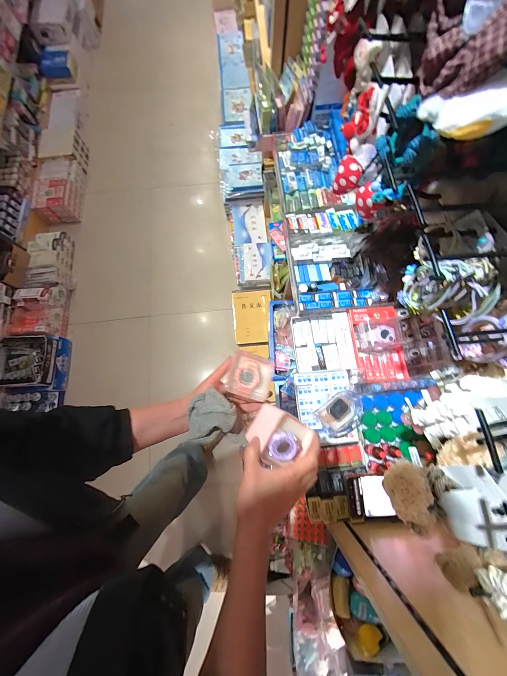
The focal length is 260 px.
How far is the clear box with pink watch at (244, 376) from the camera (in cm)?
44.8
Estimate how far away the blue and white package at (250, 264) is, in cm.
122.7
